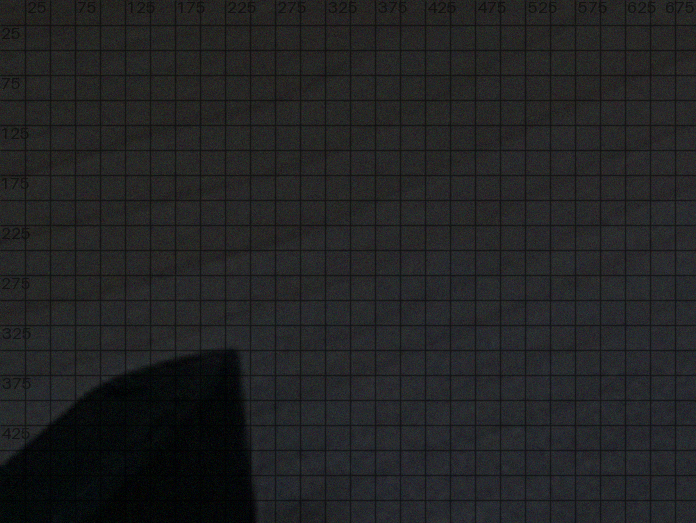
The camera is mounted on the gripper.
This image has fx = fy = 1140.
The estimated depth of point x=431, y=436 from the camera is 0.11 m.
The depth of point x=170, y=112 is 0.14 m.
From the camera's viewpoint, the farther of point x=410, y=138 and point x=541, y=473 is point x=410, y=138.
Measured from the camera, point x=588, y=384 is 0.11 m away.
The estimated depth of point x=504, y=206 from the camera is 0.12 m.
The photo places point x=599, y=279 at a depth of 0.12 m.
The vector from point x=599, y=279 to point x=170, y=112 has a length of 0.05 m.
